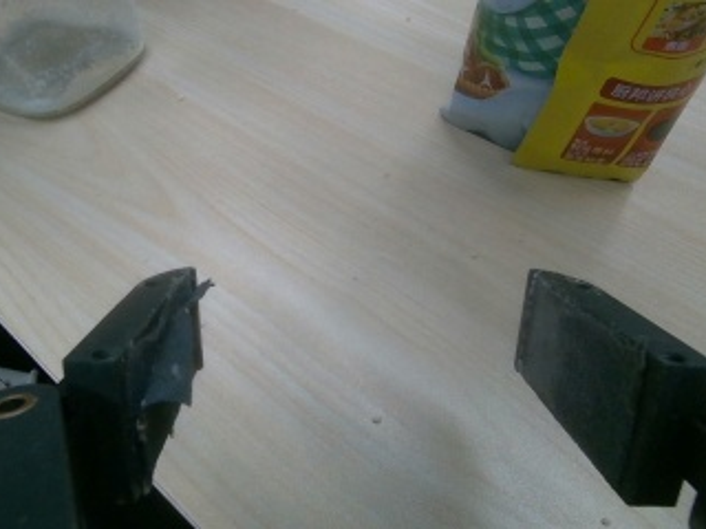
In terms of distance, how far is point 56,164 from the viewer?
0.178m

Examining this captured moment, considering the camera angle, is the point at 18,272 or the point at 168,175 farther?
the point at 168,175

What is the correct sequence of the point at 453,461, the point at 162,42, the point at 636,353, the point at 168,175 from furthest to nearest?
1. the point at 162,42
2. the point at 168,175
3. the point at 453,461
4. the point at 636,353

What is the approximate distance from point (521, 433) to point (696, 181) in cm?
12.3

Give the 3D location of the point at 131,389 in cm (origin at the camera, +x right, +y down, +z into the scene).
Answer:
(-2.9, 1.6, 6.0)

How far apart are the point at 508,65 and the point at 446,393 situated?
10.1 cm

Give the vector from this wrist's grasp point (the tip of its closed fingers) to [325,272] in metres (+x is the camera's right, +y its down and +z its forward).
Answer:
(-0.009, -0.004, 0.044)

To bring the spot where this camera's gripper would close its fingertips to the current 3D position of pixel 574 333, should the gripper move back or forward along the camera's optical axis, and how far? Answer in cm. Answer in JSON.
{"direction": "back", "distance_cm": 2.8}

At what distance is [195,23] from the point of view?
0.763 ft

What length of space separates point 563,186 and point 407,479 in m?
0.120

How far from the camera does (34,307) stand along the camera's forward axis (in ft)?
0.475

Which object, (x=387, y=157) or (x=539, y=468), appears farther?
(x=387, y=157)

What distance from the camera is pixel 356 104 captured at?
202 millimetres

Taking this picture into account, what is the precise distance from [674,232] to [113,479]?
18.4 cm

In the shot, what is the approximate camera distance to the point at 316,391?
0.135 meters

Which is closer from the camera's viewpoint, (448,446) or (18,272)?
(448,446)

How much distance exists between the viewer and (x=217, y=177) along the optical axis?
17.7 centimetres

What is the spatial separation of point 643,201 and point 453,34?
116mm

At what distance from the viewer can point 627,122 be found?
15.4cm

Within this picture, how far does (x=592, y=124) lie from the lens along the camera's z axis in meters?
0.157

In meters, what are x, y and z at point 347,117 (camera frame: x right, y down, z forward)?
(-0.003, -0.060, 0.197)

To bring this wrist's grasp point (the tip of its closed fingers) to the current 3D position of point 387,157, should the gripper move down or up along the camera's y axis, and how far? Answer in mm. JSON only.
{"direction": "up", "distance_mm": 48}

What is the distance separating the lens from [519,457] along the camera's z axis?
0.128 m

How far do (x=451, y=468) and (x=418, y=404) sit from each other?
0.059 ft

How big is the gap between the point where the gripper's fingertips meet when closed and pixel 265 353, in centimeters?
4.2

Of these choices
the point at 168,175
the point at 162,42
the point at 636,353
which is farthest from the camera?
the point at 162,42

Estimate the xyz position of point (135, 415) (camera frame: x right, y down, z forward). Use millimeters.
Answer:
(-29, 20, 62)
